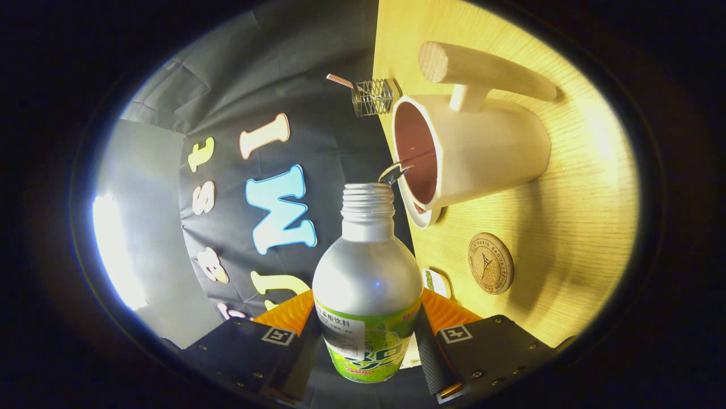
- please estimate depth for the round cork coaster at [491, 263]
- 166 mm
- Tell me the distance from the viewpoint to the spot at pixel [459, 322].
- 75 mm
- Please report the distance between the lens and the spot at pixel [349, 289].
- 82 mm
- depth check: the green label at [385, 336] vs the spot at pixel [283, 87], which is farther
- The spot at pixel [283, 87]
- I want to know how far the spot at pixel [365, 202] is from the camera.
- 92 mm
